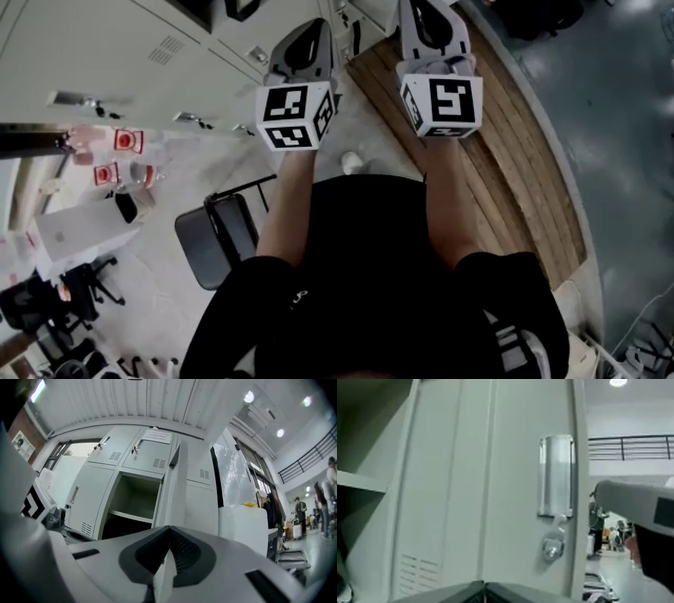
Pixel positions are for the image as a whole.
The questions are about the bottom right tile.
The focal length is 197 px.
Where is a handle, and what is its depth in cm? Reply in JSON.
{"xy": [556, 480], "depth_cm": 20.2}
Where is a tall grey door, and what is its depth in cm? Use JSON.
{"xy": [524, 472], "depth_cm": 22.1}
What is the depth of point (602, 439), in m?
5.500
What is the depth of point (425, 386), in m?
0.314
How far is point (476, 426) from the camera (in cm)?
24.4
